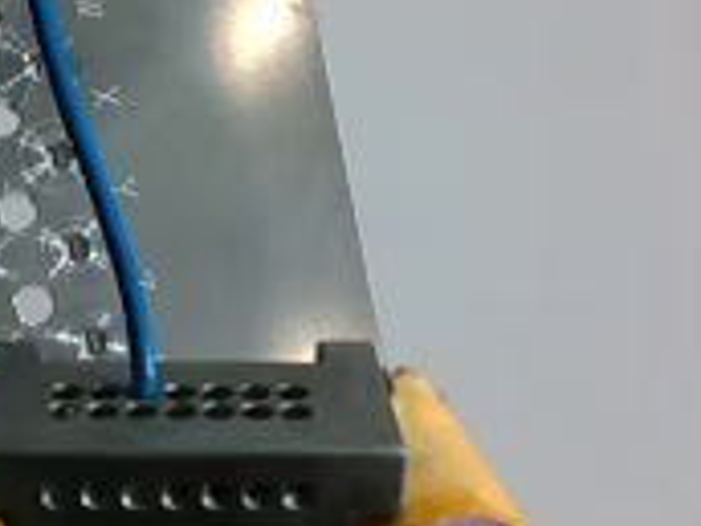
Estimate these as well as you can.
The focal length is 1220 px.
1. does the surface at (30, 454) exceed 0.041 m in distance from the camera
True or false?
True
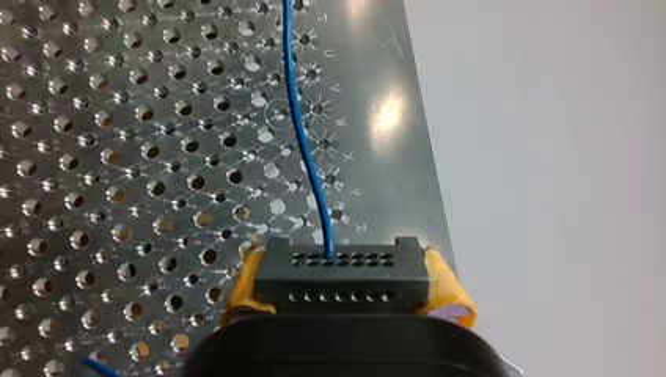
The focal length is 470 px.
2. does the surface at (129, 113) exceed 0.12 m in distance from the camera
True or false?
True
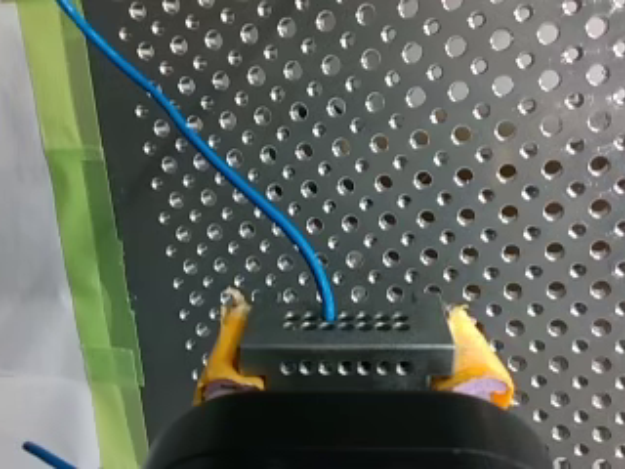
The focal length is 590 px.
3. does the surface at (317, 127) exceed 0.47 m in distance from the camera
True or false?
False
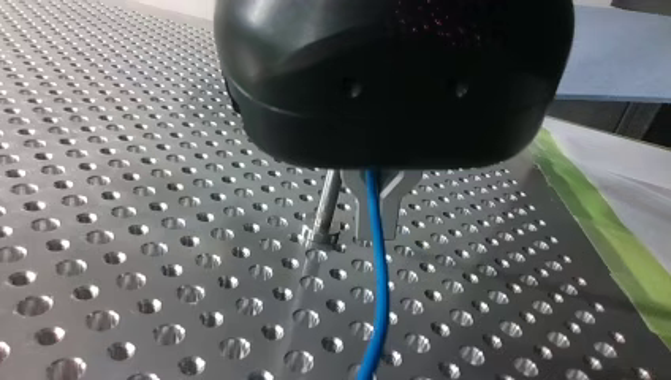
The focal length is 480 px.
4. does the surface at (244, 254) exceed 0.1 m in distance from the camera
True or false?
True
